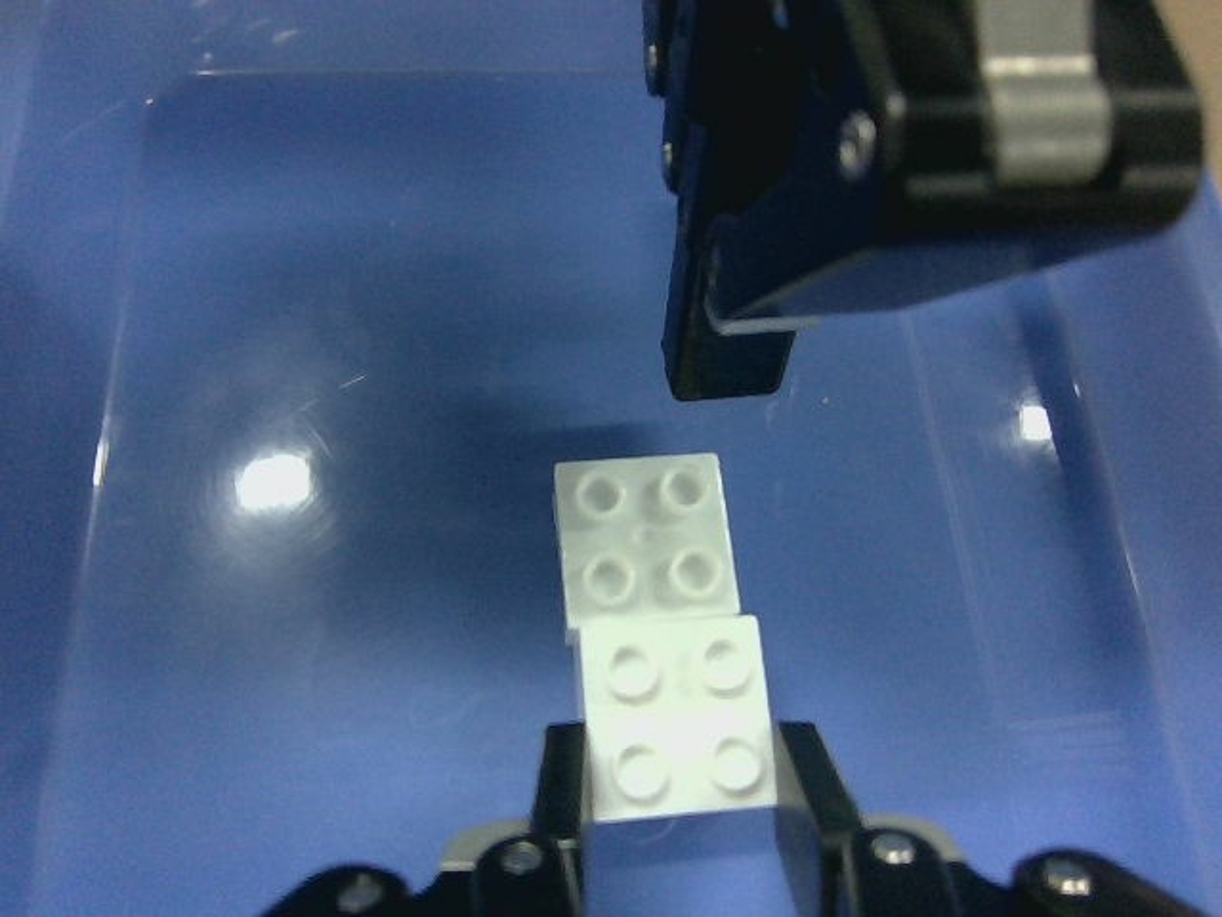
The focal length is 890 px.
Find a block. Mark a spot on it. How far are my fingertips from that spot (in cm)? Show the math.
Where the fingertips would meet: pixel (680, 778), depth ≈ 16.0 cm
Block: pixel (673, 688), depth ≈ 15.2 cm
Ahead = object depth − fingertip depth = 15.2 − 16.0 = -0.8 cm
Right of the fingertips ≈ -0.2 cm
Down from the fingertips ≈ -1.8 cm
Distance = √(ahead² + right² + down²) = √((-0.8)² + (-0.2)² + (-1.8)²) = 2.0 cm
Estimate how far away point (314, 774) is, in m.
0.17
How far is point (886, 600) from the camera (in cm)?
18.6
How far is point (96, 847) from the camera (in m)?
0.16
